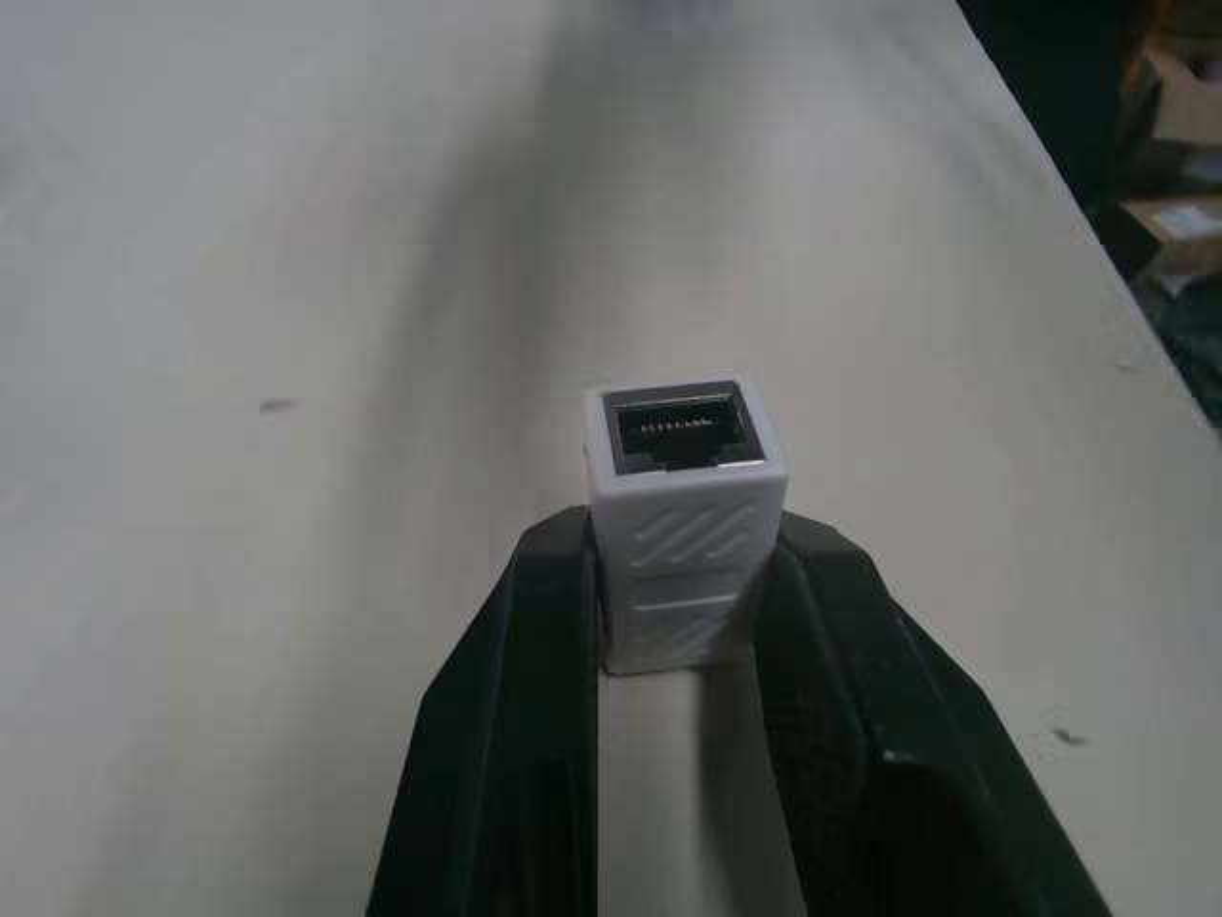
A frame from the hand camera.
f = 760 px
Is the white coupler small enough across to fit a 2 inches opening? Yes or no? yes
Can you tell how far the white coupler is from the camera? Roughly is fine. 3 inches
